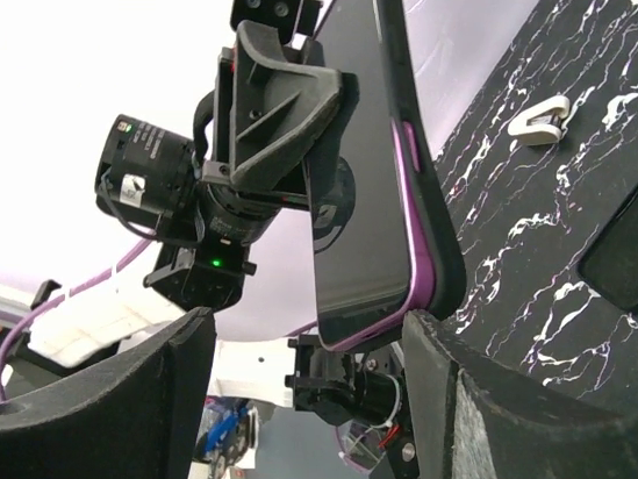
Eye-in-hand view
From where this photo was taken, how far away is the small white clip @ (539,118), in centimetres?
Approximately 56 cm.
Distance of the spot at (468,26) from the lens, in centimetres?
Approximately 72 cm.
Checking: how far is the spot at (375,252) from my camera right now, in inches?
Approximately 7 in.
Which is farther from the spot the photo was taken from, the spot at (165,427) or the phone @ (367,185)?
The phone @ (367,185).
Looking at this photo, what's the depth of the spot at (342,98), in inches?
Approximately 8 in.
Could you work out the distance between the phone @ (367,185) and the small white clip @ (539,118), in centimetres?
Approximately 46 cm.
